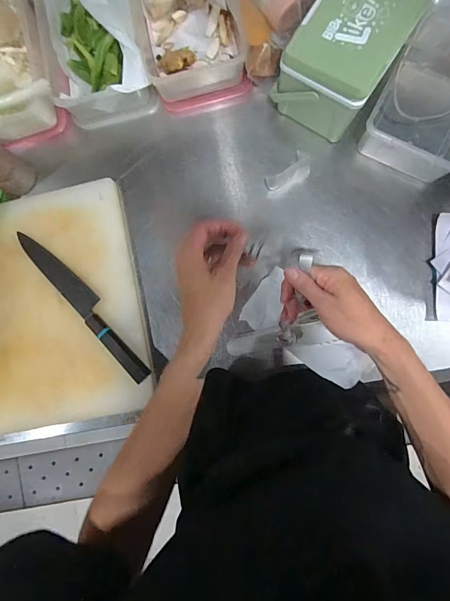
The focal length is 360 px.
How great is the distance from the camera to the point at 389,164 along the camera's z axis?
60.2cm

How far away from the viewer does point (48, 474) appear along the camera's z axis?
1459 mm

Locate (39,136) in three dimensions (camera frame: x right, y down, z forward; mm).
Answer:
(-327, -290, 616)

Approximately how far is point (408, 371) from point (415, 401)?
31 mm

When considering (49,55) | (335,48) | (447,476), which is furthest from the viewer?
(49,55)

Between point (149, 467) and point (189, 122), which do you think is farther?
point (189, 122)

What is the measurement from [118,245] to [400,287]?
18.75 inches

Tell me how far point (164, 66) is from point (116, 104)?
100 mm

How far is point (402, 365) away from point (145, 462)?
0.955 feet

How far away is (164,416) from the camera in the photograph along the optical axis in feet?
1.317

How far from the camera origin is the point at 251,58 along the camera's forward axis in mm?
549

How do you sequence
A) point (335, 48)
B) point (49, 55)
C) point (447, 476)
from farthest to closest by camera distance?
point (49, 55) → point (335, 48) → point (447, 476)

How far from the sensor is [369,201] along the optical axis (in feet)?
2.050

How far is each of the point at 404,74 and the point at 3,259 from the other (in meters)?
0.760

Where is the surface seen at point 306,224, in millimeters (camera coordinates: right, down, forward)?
(140, -132, 621)

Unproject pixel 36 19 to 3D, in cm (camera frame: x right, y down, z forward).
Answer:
(-31.3, -46.6, 57.0)

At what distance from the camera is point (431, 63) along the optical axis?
58.5cm

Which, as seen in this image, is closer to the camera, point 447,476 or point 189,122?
point 447,476

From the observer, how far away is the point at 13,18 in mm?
538

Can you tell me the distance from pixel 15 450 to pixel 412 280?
1557mm

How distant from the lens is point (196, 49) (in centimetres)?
60.4

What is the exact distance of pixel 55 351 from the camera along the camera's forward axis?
2.002ft

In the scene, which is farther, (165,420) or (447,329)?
(447,329)
